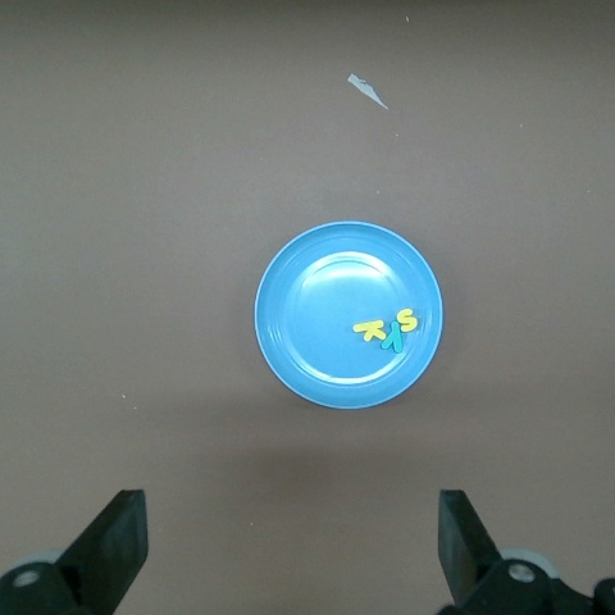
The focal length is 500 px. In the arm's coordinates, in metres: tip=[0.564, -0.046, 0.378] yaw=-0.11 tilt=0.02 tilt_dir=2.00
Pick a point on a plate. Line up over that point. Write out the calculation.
Plate: pixel (315, 322)
Going straight down, the gripper lands at: (320, 345)
Offset right in the picture ≈ -0.004 m
Offset up in the picture ≈ 0.026 m
Picture right, in the arm's axes = (cos(yaw), sin(yaw)) = (cos(-0.11), sin(-0.11)) = (0.994, -0.110)
Picture up, in the arm's axes = (-sin(yaw), cos(yaw)) = (0.110, 0.994)
Move = offset right * picture right + offset up * picture up = -0.004 * (0.994, -0.110) + 0.026 * (0.110, 0.994) = (-0.001, 0.026) m
Target = tip + move = (0.564, -0.046) + (-0.001, 0.026) = (0.563, -0.020) m
Distance to move = sqrt((-0.001)^2 + 0.026^2) = 0.026 m
Already lined up (within 0.02 m)? 0.026 >= 0.02, so no
